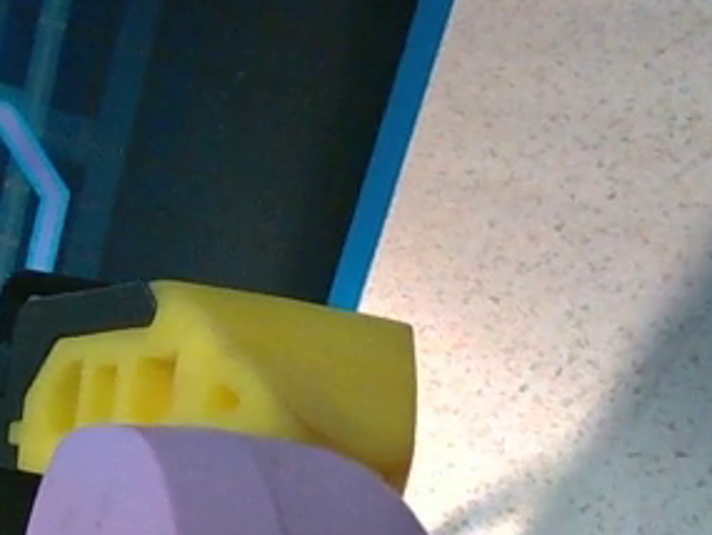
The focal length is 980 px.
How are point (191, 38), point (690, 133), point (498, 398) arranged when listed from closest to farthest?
1. point (690, 133)
2. point (498, 398)
3. point (191, 38)

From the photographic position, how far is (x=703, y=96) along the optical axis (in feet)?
1.426

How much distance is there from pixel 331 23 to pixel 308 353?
61.5 centimetres

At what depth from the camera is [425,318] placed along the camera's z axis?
591 mm

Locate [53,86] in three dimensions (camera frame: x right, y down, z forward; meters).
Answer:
(-0.198, -0.119, 0.642)

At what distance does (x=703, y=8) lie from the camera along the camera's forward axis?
0.449m

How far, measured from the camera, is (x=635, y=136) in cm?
46.6

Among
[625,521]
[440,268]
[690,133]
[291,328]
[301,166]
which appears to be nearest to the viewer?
[291,328]

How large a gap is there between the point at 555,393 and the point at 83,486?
40.2 cm

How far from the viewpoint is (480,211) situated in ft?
1.858

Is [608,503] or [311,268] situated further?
[311,268]

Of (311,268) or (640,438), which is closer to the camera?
(640,438)

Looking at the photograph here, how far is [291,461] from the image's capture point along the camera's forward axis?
0.263 ft

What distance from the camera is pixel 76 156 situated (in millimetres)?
656

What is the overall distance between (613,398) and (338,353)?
0.334 metres

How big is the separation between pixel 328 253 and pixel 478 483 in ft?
0.921

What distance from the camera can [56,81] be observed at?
0.642m

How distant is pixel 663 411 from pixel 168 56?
0.412 metres

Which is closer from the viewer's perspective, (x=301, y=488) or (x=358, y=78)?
(x=301, y=488)

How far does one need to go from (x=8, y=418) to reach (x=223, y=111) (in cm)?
55.9

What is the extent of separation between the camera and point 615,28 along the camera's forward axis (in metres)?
0.498

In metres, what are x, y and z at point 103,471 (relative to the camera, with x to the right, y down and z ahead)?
(-0.022, 0.017, 0.081)

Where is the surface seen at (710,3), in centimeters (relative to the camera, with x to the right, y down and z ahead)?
(14.4, -10.7, 44.5)
